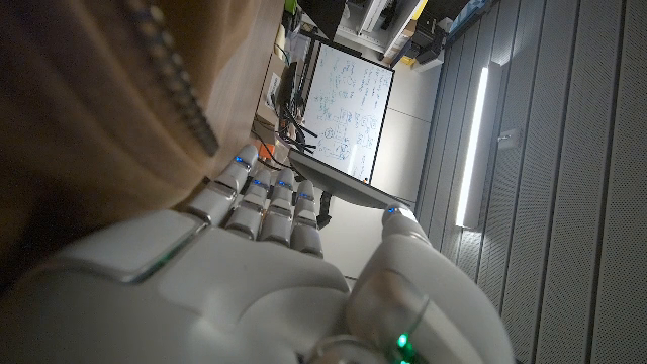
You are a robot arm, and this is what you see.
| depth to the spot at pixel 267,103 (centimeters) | 64.7 |
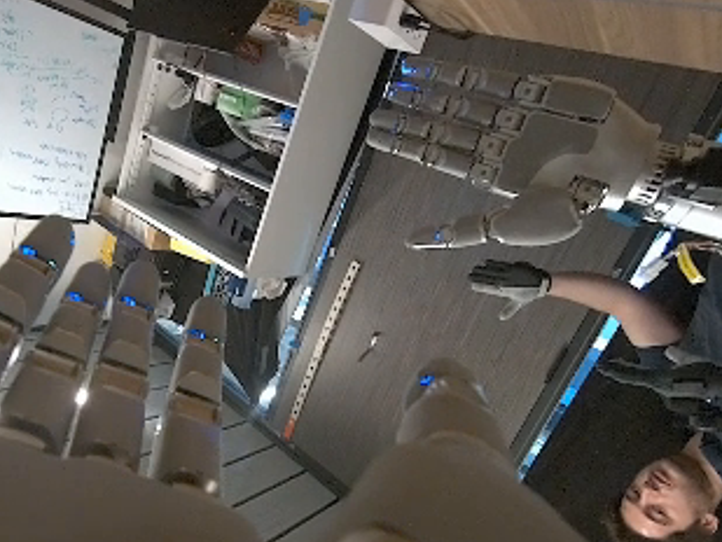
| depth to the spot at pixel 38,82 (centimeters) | 179.4 |
